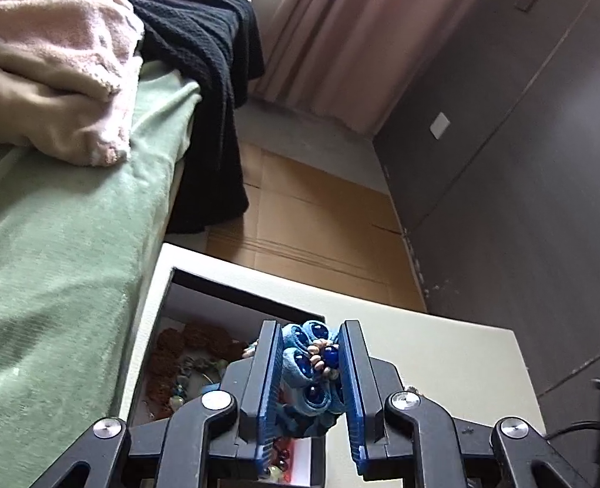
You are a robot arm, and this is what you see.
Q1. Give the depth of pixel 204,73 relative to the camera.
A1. ~527 mm

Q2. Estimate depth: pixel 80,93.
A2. ~293 mm

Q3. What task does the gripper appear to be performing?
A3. The gripper appears to be handling a blue beaded ornament, either picking it up from or placing it into an open box.

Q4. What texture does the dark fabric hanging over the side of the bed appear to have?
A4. A ribbed or woven texture

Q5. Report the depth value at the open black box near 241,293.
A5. ~224 mm

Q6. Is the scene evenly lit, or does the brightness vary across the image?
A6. The brightness varies, with the wall on the right appearing considerably darker than the bedding on the left.

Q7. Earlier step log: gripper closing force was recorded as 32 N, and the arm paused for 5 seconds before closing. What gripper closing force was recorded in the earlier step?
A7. The recorded gripper closing force was 32 N.

